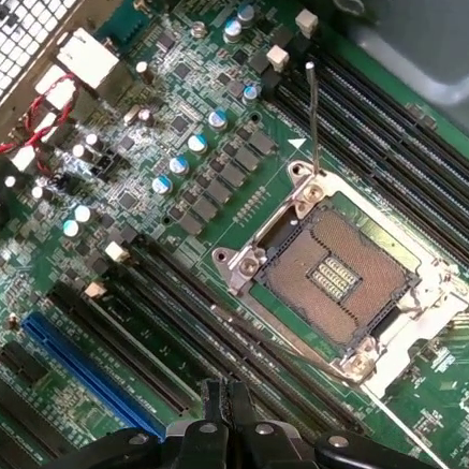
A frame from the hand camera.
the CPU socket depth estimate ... 8 inches
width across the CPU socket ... 2 inches
